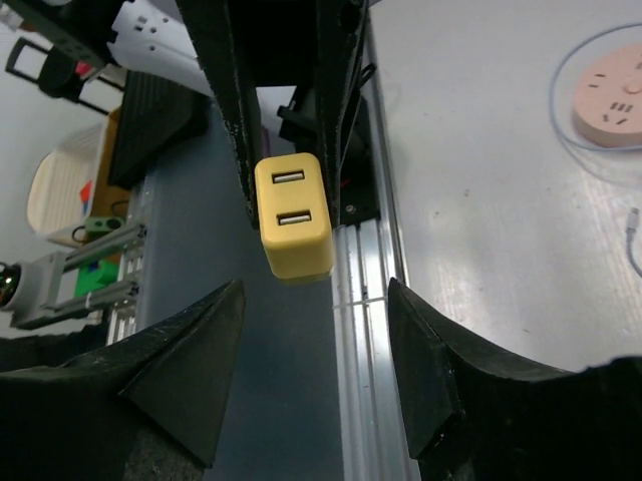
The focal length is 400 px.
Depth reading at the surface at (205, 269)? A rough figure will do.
Approx. 657 mm

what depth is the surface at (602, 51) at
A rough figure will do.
Approx. 426 mm

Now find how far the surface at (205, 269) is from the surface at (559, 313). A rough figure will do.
Approx. 513 mm

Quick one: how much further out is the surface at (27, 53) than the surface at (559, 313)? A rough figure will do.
Approx. 1424 mm

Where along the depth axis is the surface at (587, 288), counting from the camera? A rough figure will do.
Approx. 363 mm

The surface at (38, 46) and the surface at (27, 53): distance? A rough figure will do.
Approx. 78 mm

